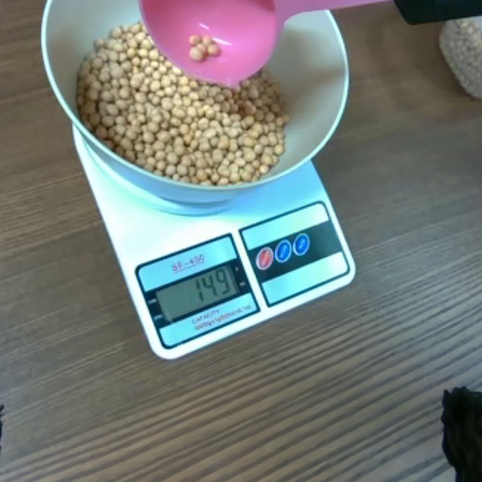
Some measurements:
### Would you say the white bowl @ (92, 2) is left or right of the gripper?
Left, as far as I can tell.

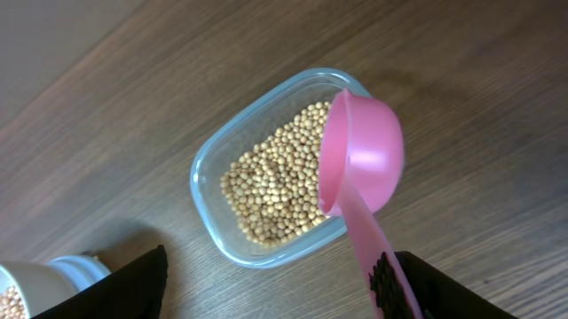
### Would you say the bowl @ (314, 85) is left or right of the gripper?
Right, as far as I can tell.

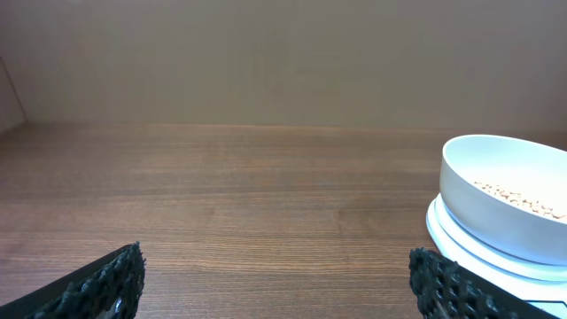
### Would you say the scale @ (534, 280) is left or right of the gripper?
Right, as far as I can tell.

